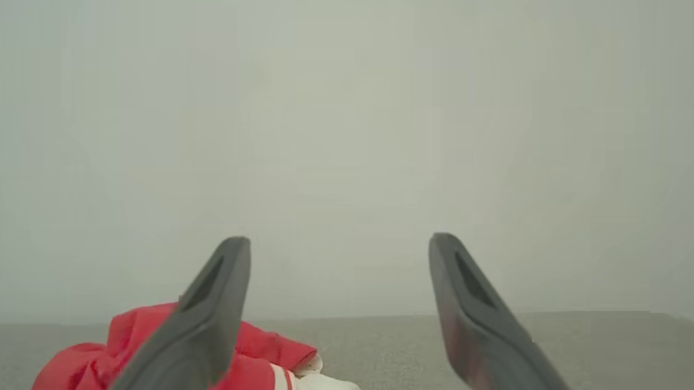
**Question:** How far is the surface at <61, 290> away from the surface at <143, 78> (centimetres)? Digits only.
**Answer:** 34.9

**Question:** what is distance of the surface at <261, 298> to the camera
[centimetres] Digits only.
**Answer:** 65.0

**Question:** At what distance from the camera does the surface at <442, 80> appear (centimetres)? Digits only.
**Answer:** 56.8

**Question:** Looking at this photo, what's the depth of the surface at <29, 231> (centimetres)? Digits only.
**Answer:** 66.1

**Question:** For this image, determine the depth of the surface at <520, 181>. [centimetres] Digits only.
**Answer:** 58.3

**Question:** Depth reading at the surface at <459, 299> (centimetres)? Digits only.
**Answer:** 8.5

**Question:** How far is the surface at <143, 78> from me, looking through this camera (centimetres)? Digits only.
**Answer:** 60.1

